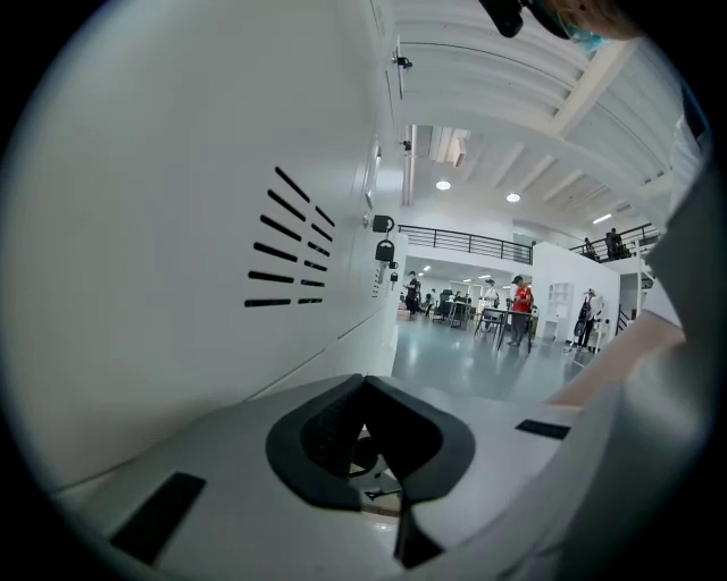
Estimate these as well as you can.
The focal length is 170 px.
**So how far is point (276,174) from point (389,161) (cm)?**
33.9 cm

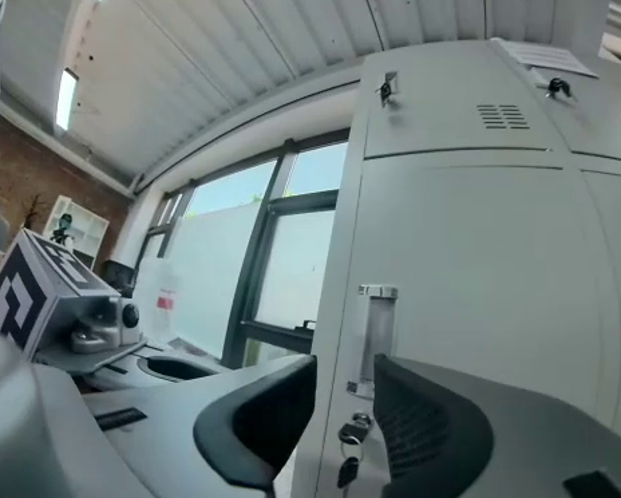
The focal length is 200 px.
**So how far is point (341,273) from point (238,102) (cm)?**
218.0 cm

